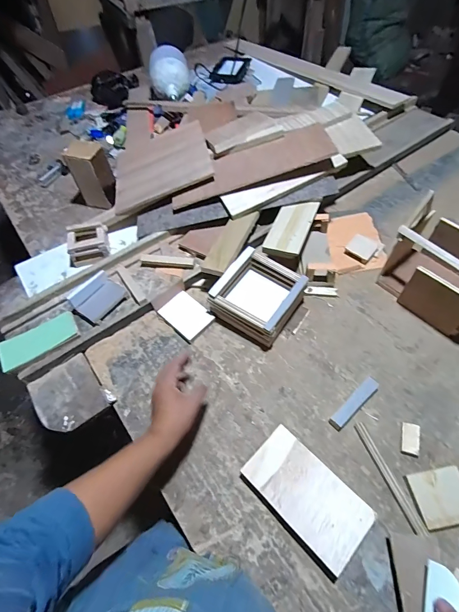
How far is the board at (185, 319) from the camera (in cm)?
65.7
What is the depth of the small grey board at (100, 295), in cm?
64.8
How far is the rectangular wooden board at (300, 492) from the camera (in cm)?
47.6
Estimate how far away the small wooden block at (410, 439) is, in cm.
51.5
